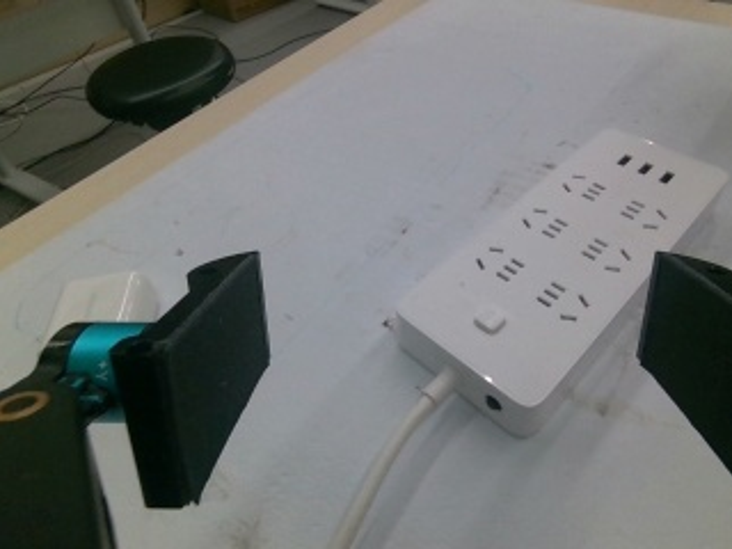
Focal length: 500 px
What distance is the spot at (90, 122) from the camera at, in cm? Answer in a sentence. The spot at (90, 122) is at a depth of 190.8 cm.
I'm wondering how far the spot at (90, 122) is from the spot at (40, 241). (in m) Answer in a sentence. Between the spot at (40, 241) and the spot at (90, 122), the distance is 1.796 m.
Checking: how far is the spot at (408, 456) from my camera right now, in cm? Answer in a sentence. Relative to the camera, the spot at (408, 456) sits at a depth of 22.9 cm.
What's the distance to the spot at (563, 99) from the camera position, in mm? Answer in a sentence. Measured from the camera, the spot at (563, 99) is 418 mm away.
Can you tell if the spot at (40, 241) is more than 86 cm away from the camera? no
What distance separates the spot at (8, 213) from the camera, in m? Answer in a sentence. Seen from the camera, the spot at (8, 213) lies at a depth of 1.550 m.
